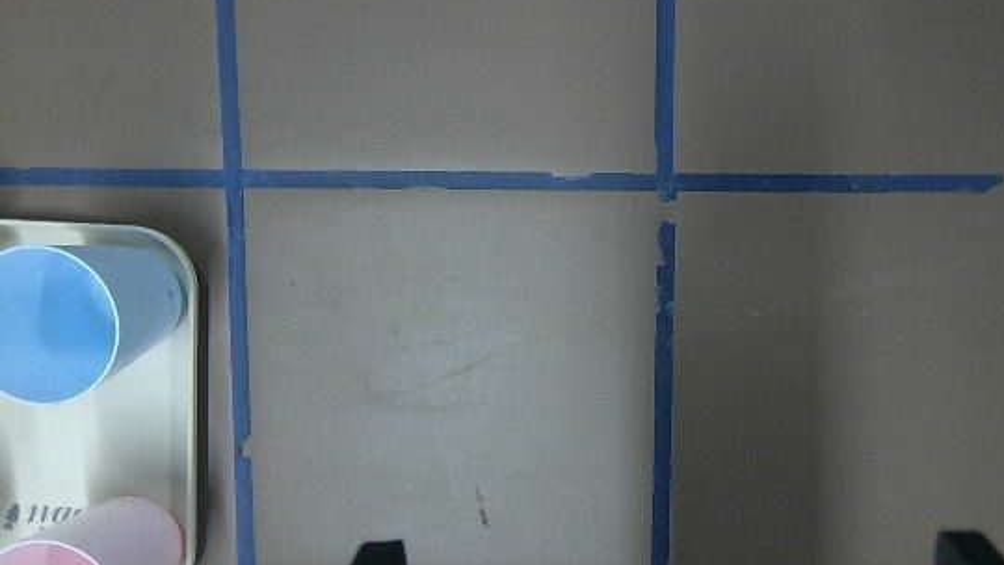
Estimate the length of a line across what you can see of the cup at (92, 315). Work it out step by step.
Physical size: about 7.1 cm
Endpoints: (92, 246), (92, 387)
Size in pixels = 387 - 246 = 141 px
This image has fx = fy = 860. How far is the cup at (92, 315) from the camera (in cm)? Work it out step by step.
Depth = focal length * physical size / size in pixels = 860 * 7.1 / 141 = 43.3 cm
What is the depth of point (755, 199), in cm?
48.0
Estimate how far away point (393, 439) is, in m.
0.50
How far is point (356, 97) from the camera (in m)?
0.48
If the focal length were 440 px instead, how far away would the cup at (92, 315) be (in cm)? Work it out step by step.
Depth = focal length * physical size / size in pixels = 440 * 7.1 / 141 = 22.2 cm
